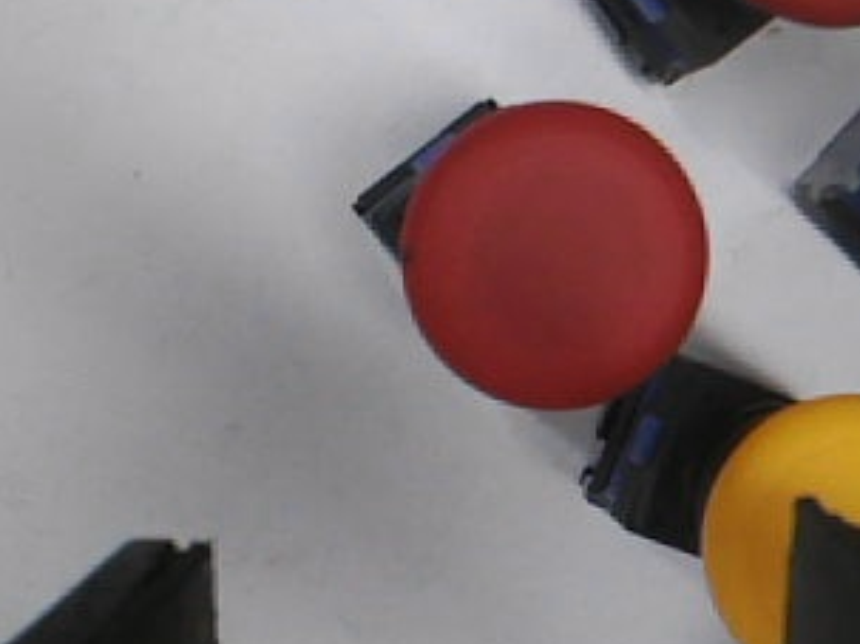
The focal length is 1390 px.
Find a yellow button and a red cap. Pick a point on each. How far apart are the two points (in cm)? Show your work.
Yellow button: pixel (858, 452), depth ≈ 17.6 cm
Red cap: pixel (557, 253), depth ≈ 16.9 cm
Offset in the image plane ≈ 4.6 cm
Depth offset = 17.6 - 16.9 = 0.7 cm
Total distance = √(offset in the image plane² + depth offset²) = √(4.6² + 0.7²) = 4.7 cm
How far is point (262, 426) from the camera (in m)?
0.24
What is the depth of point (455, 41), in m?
0.24
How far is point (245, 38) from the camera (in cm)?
23.5
